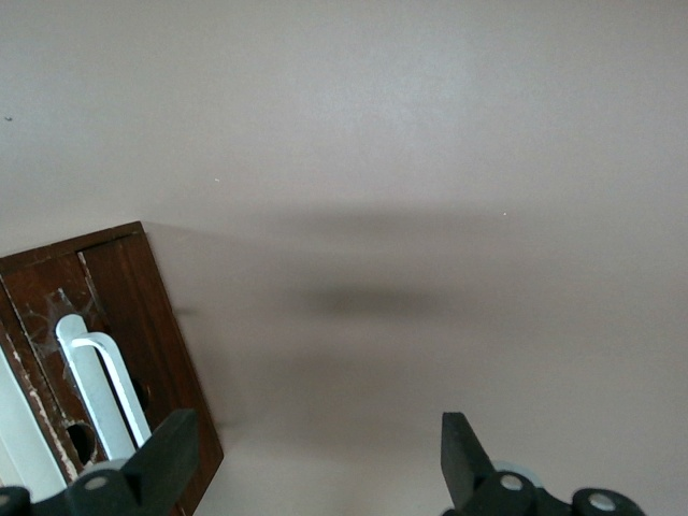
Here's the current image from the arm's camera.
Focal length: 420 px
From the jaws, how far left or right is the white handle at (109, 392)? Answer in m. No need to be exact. 0.21 m left, roughly.
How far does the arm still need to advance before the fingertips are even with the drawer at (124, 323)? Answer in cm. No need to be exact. 28 cm.
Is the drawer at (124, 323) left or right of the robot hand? For the drawer at (124, 323), it's left.
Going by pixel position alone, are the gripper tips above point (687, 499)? Yes.
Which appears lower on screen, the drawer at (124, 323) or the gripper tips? In the picture, the gripper tips appear lower than the drawer at (124, 323).
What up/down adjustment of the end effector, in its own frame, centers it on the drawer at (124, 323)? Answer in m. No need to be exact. The gripper should go 0.06 m down.
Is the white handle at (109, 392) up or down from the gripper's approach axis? The gripper should go down.
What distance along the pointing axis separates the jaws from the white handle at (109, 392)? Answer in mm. About 211 mm along the axis.
